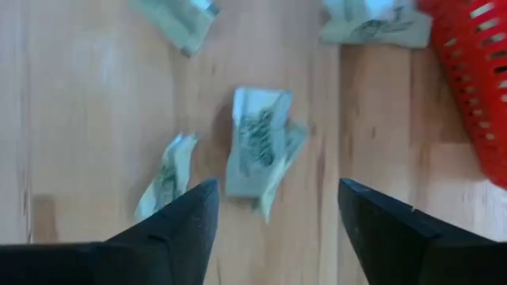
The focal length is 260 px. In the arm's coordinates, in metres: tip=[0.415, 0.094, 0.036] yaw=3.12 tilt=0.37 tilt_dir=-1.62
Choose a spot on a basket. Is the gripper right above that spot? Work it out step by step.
Basket: pixel (475, 79)
Spot straight below the gripper: (276, 178)
Error right in the picture ≈ 0.102 m
Error up in the picture ≈ 0.052 m
Picture right, in the arm's axes = (cos(yaw), sin(yaw)) = (cos(3.12), sin(3.12)) = (-1.000, 0.022)
Picture up, in the arm's axes = (-sin(yaw), cos(yaw)) = (-0.022, -1.000)
Move = error right * picture right + error up * picture up = 0.102 * (-1.000, 0.022) + 0.052 * (-0.022, -1.000) = (-0.103, -0.050) m
Goal = tip + move = (0.415, 0.094) + (-0.103, -0.050) = (0.312, 0.044) m
Length of the move = sqrt((-0.103)^2 + (-0.050)^2) = 0.114 m
Lined up (within 0.02 m)? 0.114 >= 0.02, so no
